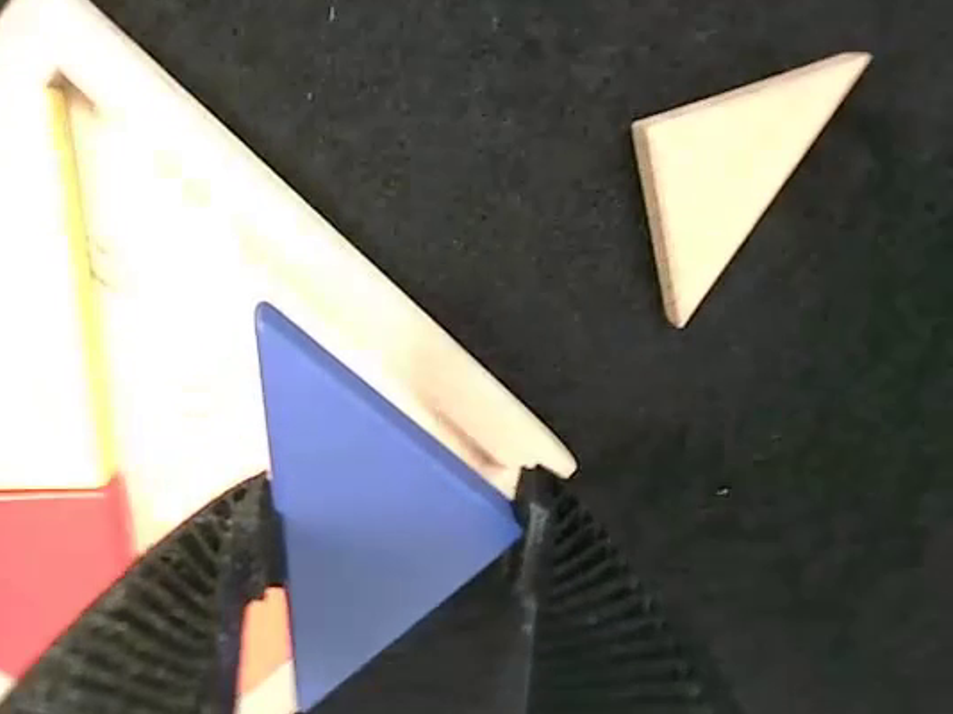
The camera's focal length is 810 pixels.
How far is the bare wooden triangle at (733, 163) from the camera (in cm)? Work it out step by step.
True size ≈ 2.3 cm
Endpoints: (661, 113), (777, 194)
Size in the image = sqrt((777 - 661)^2 + (194 - 113)^2) = 141 px
Depth = focal length * true size / size in the image = 810 * 2.3 / 141 = 13.2 cm
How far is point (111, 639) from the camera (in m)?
0.09
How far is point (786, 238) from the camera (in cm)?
14.5
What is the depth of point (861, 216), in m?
0.14
